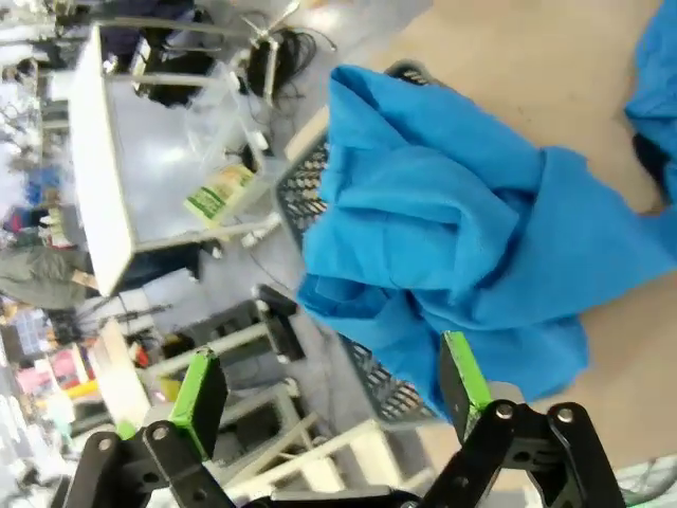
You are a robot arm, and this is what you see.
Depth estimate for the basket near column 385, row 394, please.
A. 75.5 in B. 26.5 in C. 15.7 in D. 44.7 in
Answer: C
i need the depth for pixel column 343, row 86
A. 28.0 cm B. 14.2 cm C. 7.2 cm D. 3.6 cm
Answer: A
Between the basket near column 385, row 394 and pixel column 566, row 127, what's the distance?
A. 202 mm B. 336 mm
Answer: B
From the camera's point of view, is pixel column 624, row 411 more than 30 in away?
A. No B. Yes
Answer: A
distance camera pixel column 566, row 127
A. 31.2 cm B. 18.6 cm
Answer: A
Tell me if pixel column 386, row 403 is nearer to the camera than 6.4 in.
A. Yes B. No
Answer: B
